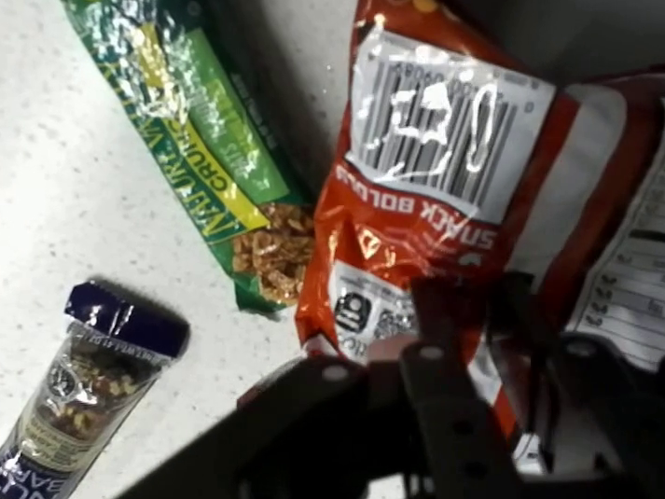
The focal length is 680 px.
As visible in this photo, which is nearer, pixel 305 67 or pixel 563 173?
pixel 563 173

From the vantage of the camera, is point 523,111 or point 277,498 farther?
point 523,111

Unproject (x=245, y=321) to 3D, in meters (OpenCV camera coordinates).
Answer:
(-0.033, 0.027, 0.259)

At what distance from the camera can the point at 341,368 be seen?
124mm

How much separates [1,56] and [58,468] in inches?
6.76

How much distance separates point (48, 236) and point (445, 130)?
0.571 ft

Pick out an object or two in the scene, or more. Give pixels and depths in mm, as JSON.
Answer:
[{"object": "green bar", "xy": [178, 108], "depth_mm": 195}, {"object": "red snack bag", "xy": [486, 192], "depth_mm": 142}]

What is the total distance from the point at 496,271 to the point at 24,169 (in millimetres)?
173

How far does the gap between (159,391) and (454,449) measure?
21.3 centimetres

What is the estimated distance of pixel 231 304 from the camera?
0.841 ft

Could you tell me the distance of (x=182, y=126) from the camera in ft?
0.647

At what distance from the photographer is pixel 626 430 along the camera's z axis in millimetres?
98

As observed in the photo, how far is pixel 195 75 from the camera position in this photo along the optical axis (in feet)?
0.621

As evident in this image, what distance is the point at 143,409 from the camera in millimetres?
292

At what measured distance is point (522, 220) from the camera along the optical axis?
5.85 inches

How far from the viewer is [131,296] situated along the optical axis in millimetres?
263

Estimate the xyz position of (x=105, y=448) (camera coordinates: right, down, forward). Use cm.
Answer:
(-10.2, 8.9, 30.7)
